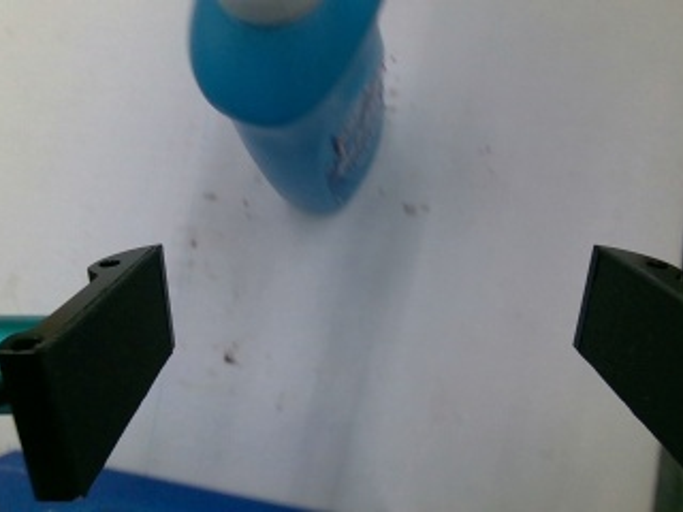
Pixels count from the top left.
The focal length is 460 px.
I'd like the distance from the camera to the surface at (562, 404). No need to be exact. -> 27 cm.
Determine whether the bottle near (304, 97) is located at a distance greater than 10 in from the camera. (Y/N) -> N.
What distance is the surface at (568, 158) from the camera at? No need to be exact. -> 28 cm.
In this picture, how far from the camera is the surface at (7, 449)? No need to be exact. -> 29 cm.
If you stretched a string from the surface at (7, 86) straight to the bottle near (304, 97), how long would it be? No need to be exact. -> 29 cm.
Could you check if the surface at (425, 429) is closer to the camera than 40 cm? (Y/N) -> Y.
